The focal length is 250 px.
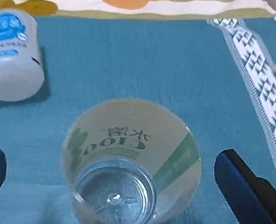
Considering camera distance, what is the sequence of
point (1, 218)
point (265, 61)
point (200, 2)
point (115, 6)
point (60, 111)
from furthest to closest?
point (200, 2), point (115, 6), point (265, 61), point (60, 111), point (1, 218)

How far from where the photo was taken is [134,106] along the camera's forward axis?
0.420 ft

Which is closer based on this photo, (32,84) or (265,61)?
(32,84)

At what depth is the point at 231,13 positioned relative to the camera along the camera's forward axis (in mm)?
657

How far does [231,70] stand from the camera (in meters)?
0.305

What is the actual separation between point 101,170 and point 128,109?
96 mm

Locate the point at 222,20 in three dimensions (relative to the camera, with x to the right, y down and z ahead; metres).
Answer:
(0.142, -0.145, 0.384)

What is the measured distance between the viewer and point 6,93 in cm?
20.9

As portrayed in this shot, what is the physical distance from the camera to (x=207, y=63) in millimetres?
303

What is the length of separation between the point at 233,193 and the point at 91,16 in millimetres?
582

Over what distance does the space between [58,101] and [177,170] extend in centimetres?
14.9

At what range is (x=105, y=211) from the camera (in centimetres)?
19.4

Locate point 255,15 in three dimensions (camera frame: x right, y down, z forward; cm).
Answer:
(35.2, -26.8, 64.9)

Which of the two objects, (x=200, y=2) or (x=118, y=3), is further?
(x=200, y=2)

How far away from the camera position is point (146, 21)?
0.328 metres

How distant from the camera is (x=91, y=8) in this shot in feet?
1.983

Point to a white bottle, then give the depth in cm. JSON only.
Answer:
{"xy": [10, 56], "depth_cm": 18.5}

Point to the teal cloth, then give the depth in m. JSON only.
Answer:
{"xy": [114, 56], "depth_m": 0.282}

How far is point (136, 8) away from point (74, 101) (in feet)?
1.560
